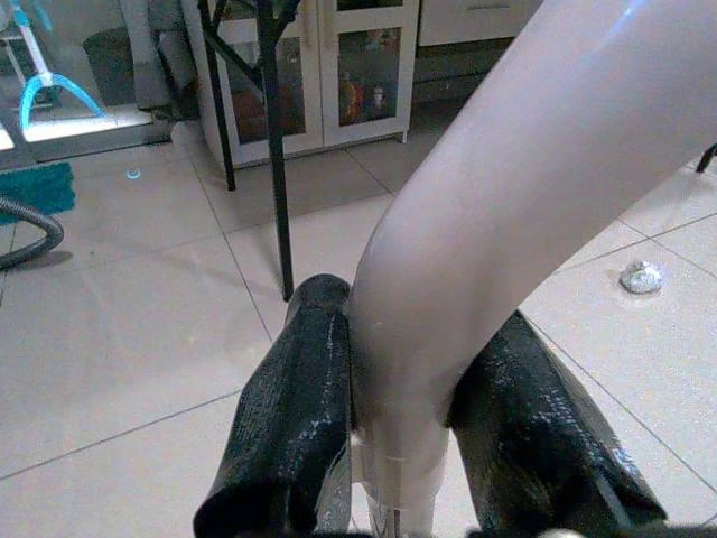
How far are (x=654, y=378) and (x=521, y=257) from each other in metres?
0.965

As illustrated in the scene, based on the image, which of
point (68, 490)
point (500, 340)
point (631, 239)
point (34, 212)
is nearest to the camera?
point (500, 340)

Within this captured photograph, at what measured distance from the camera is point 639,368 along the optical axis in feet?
2.791

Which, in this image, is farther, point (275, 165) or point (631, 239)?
point (631, 239)

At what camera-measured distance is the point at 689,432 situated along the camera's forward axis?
0.757 meters

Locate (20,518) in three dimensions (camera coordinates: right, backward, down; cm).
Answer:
(-49.1, -66.4, 37.2)

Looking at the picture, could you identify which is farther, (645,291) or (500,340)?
(645,291)

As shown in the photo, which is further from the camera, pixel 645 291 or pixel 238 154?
pixel 238 154

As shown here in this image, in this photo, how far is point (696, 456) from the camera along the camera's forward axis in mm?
727

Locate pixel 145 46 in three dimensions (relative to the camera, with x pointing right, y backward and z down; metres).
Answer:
(-0.612, -1.302, -0.626)

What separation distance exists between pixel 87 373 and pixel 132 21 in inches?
39.27

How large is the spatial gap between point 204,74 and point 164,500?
1.056 m

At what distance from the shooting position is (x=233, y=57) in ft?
2.911

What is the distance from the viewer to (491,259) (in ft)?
0.186

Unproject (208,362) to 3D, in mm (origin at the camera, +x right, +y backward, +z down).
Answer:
(-284, -865, 190)

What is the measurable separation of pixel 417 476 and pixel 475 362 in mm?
41

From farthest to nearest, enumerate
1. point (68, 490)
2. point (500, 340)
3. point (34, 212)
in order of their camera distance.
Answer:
1. point (34, 212)
2. point (68, 490)
3. point (500, 340)

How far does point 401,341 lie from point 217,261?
1.073 m

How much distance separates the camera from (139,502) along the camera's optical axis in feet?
2.230

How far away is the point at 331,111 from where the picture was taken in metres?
1.381

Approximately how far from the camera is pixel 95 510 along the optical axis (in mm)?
671

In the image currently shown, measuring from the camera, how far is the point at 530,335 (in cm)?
6.8

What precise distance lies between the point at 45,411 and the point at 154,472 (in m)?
0.246
